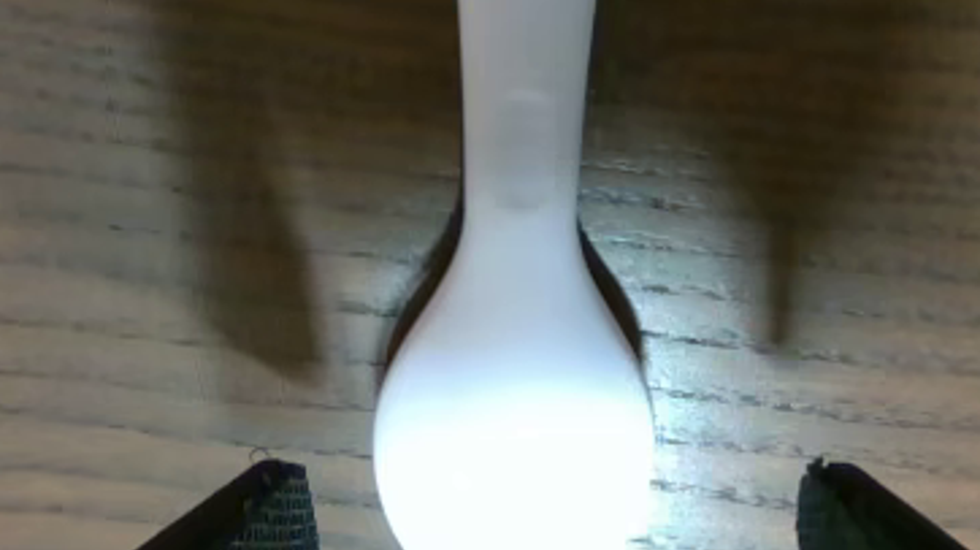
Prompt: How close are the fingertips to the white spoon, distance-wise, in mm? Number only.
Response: 11

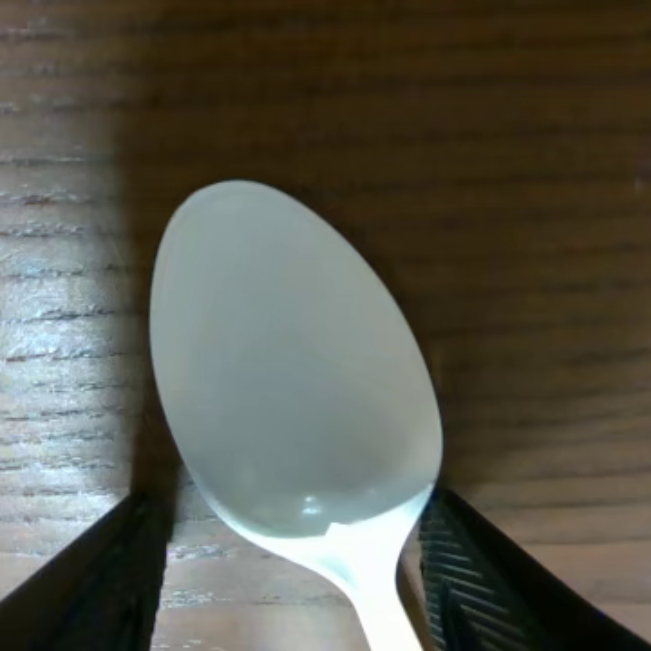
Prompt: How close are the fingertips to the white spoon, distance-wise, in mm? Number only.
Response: 28

